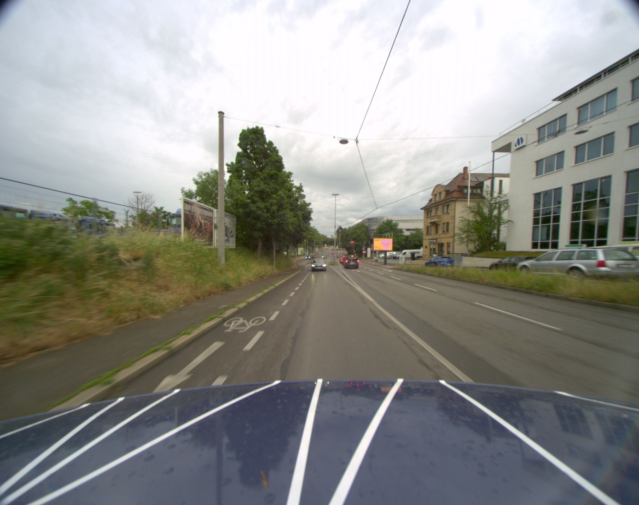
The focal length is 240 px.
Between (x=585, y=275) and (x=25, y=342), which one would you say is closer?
(x=25, y=342)

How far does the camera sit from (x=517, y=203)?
27561mm

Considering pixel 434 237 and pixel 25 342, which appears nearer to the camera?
pixel 25 342

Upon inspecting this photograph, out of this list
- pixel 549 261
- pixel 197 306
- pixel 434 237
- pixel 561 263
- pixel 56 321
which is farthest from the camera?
pixel 434 237

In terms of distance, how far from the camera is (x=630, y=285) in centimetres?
722

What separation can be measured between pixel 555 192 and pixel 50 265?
115ft

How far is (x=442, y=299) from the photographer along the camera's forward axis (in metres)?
9.32

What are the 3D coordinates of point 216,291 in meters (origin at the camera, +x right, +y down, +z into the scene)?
(-4.41, 1.68, 10.07)

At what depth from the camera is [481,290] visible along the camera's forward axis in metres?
12.0

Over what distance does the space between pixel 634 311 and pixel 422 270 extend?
16.4 meters

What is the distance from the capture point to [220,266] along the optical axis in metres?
12.9

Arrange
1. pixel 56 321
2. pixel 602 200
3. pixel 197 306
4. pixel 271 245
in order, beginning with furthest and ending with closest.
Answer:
pixel 271 245
pixel 602 200
pixel 197 306
pixel 56 321

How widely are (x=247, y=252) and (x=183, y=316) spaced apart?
15.4m

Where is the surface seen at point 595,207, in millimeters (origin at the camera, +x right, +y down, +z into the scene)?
(23278, -3810, 20110)

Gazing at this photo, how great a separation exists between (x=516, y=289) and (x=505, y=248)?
28055 millimetres

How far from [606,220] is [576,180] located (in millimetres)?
4477

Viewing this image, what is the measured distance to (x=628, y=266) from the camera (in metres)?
8.90

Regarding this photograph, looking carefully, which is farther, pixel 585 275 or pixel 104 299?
pixel 585 275

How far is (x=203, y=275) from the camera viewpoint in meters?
10.8

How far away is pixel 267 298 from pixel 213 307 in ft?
9.22

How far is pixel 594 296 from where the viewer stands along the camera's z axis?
777cm

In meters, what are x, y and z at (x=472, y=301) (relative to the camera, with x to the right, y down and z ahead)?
(5.85, 1.88, 8.99)

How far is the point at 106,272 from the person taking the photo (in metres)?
5.94
